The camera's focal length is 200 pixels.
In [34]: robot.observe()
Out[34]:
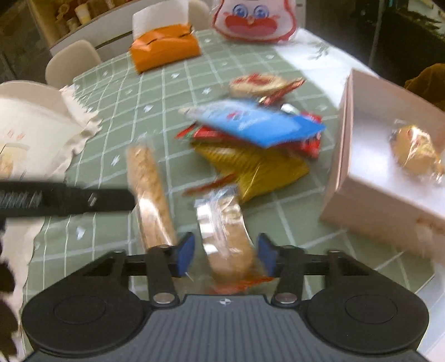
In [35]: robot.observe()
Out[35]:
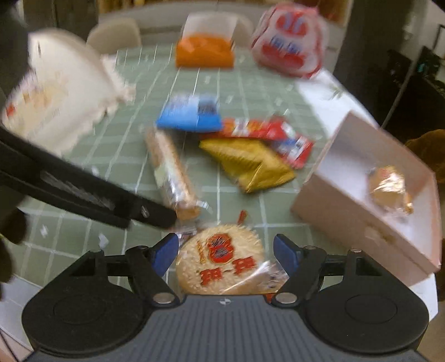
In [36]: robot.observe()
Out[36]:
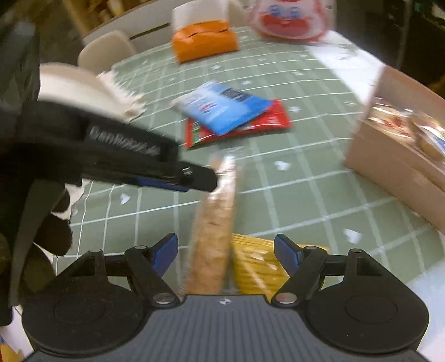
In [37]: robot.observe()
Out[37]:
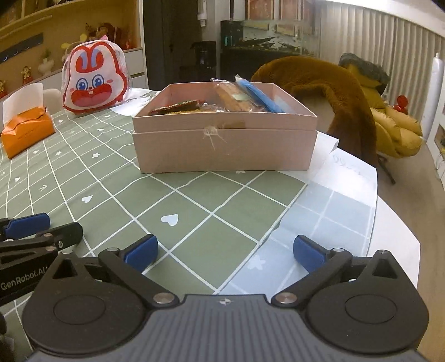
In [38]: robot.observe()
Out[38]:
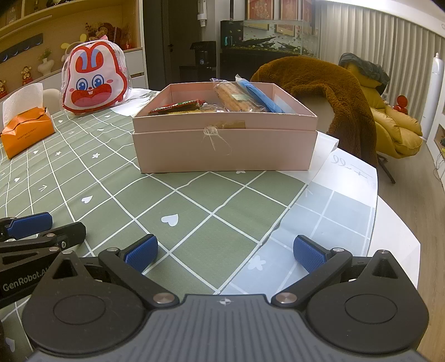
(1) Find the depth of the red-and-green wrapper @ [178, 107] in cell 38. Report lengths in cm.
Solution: 23.8cm.
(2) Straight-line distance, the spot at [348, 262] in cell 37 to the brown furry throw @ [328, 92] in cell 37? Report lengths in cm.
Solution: 57.5cm.
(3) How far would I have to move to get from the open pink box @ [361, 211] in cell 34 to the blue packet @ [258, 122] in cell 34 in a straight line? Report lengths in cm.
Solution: 11.3cm.
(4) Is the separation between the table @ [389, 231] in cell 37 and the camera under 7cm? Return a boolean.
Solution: False
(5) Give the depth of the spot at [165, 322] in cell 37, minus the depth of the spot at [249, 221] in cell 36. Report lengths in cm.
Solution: -15.4cm.
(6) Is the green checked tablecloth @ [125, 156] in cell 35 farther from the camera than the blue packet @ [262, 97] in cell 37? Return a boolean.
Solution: True
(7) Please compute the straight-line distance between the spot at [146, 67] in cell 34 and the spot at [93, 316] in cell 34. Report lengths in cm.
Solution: 48.1cm.
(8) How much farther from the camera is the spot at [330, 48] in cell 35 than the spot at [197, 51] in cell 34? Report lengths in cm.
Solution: 65.0cm.
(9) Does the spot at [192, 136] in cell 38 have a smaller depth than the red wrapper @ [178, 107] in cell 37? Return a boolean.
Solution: True
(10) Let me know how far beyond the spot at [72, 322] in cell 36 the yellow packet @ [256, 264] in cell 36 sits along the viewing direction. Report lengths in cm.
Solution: 11.7cm.
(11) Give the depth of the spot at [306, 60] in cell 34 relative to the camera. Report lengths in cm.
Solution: 34.1cm.
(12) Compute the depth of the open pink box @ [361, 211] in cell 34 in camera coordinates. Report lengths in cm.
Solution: 13.8cm.
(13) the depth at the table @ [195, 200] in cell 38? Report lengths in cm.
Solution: 19.1cm.
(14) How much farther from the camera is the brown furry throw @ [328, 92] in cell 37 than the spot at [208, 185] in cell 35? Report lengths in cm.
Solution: 24.3cm.
